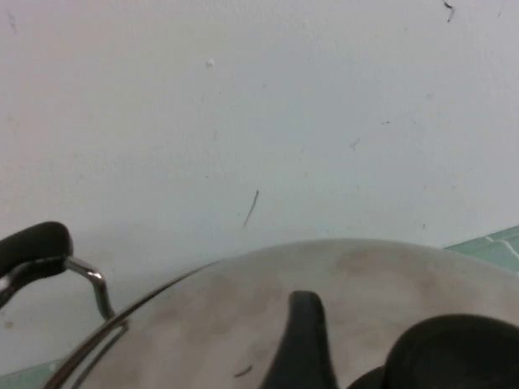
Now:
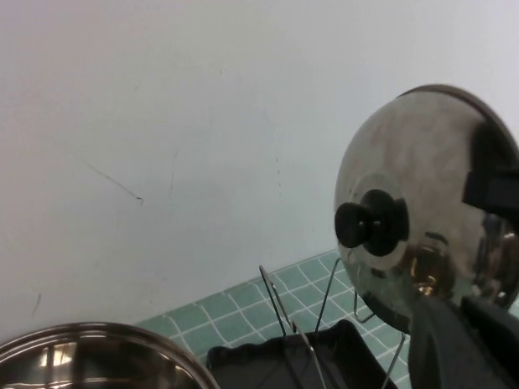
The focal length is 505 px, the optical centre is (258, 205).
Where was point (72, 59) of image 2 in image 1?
out of view
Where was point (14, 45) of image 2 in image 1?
out of view
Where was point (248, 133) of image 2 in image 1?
out of view
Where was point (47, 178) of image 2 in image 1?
out of view
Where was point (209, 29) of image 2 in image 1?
out of view
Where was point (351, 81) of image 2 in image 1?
out of view
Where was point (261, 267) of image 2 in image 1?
out of view
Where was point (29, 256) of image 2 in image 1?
[262, 130]
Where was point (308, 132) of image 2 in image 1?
out of view
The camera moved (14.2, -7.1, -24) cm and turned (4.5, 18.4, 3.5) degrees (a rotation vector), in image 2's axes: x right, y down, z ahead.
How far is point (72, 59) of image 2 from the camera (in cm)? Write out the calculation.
In image 1: out of view, so can't triangulate
Depth ≈ 44.8 cm
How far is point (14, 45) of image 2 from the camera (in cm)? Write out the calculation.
In image 1: out of view, so can't triangulate
Depth ≈ 41.5 cm
